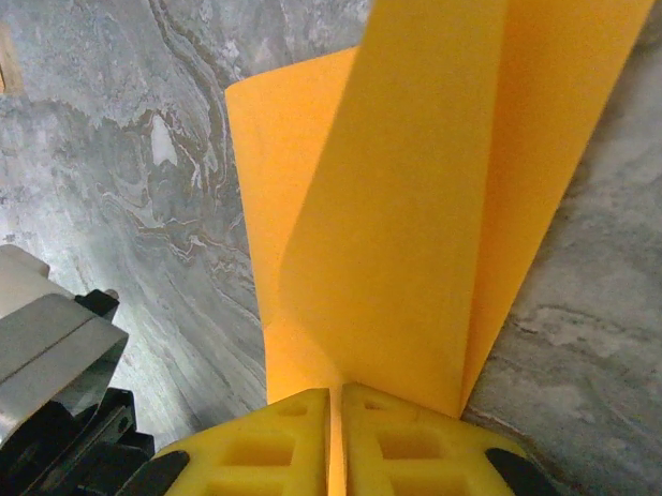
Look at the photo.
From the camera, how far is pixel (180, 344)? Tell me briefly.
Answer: From the lens, pixel (180, 344) is about 17.7 cm away.
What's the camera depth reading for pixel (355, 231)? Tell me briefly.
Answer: Seen from the camera, pixel (355, 231) lies at a depth of 7.9 cm.
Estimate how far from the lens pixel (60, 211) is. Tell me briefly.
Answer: Pixel (60, 211) sits 32.0 cm from the camera.
